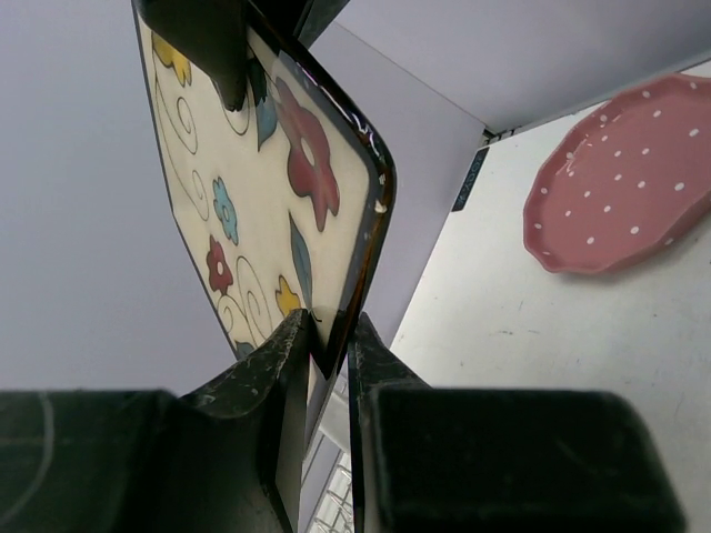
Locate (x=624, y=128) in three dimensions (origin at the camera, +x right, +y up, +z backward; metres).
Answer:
(0.268, 0.137, -0.416)

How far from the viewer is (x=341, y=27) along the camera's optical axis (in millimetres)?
627

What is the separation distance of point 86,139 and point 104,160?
0.102ft

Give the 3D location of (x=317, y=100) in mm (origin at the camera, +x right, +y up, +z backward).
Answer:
(-7, 37, -94)

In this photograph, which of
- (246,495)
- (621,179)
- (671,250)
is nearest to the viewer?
(246,495)

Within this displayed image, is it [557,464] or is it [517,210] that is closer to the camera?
[557,464]

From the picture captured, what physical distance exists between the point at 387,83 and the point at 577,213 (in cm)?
36.1

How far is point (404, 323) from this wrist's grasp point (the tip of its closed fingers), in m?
0.52

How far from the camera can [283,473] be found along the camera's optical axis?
80mm

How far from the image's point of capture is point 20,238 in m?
0.50

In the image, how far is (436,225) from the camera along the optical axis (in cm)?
68.7

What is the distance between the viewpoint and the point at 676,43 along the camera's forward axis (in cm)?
42.8

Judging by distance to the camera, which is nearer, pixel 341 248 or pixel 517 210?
pixel 341 248

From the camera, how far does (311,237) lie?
12.1cm

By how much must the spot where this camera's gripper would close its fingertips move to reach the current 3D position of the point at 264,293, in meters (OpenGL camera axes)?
(-0.030, 0.007, -0.040)

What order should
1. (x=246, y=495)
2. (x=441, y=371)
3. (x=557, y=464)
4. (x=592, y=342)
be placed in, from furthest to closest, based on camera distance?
(x=441, y=371), (x=592, y=342), (x=246, y=495), (x=557, y=464)

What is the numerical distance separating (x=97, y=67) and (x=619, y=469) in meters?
0.64

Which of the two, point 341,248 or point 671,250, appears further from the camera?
point 671,250

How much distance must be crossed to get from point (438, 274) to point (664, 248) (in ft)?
1.05

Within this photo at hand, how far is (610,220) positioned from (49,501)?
440 mm

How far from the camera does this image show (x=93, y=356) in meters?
0.54

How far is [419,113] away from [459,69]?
0.293 ft

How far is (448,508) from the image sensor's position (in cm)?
2.9

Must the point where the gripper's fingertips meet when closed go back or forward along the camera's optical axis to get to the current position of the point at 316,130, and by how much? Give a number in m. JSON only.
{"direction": "back", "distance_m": 0.051}

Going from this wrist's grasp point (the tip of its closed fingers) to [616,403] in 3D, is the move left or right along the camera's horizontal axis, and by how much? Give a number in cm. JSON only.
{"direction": "right", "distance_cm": 2.7}

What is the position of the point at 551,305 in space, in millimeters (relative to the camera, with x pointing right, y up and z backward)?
(195, -34, -415)

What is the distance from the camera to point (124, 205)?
542 mm
